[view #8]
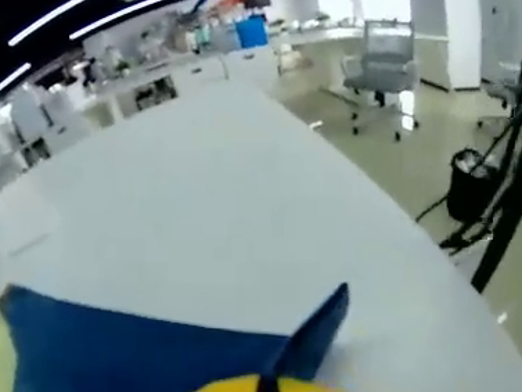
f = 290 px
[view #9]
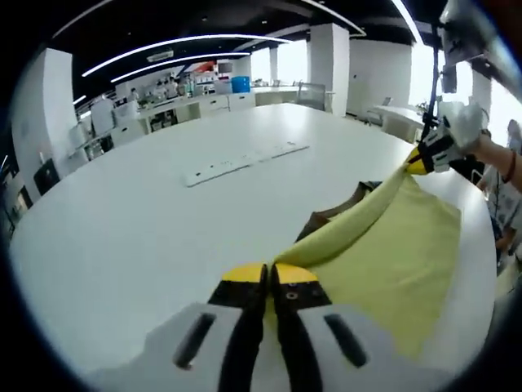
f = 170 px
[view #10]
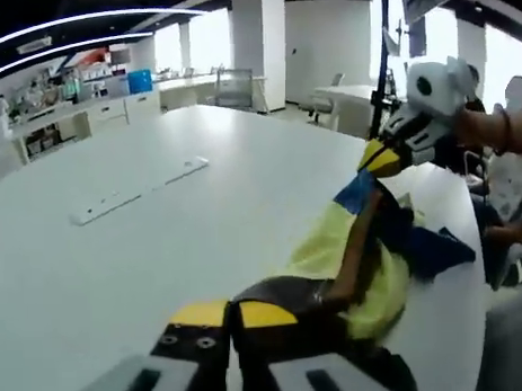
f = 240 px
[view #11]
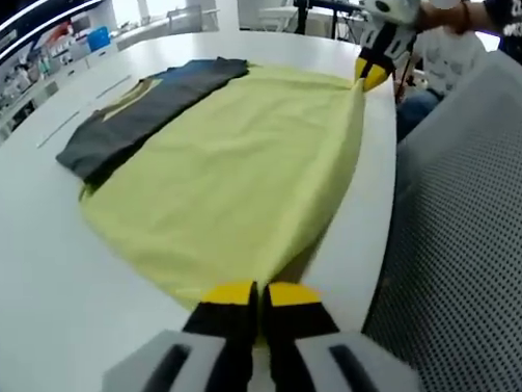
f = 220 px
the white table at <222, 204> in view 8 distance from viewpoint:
340 millimetres
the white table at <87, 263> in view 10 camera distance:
246 millimetres
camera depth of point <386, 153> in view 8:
1850 millimetres
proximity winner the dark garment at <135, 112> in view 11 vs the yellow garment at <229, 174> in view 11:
the yellow garment
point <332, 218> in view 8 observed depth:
282 millimetres
